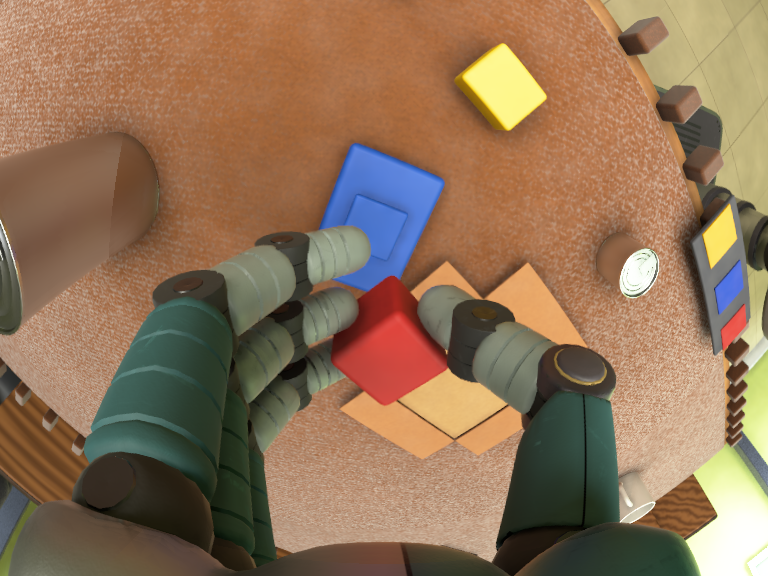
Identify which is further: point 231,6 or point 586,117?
point 586,117

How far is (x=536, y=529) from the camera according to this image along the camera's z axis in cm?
7.1

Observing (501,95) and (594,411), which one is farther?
(501,95)

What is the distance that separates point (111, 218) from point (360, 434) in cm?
39.7

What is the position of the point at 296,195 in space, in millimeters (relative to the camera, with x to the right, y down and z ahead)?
(-80, -85, 308)

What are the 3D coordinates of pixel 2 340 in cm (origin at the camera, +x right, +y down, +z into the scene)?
(-74.2, 10.2, 38.5)

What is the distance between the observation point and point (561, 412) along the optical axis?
0.340 ft

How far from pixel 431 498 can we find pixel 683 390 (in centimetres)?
51.3

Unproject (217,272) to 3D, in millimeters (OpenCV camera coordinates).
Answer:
(-62, -6, 120)

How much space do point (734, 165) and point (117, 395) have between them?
200.5 cm

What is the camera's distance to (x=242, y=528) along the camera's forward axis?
3.00 inches

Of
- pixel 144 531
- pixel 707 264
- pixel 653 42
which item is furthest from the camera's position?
pixel 707 264

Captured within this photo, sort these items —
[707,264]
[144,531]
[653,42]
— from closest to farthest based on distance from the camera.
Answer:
[144,531] → [653,42] → [707,264]

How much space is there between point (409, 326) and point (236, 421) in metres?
0.096

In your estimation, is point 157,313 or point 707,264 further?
point 707,264

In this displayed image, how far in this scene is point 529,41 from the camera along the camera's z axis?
243mm

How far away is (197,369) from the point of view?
0.078 m

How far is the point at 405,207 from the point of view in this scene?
0.997ft

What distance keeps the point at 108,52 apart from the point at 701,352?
36.48 inches

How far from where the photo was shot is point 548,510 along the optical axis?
0.238 feet

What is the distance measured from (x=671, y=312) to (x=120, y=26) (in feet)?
2.486

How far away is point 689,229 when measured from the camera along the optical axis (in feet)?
1.069

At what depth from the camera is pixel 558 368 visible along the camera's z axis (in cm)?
12.2
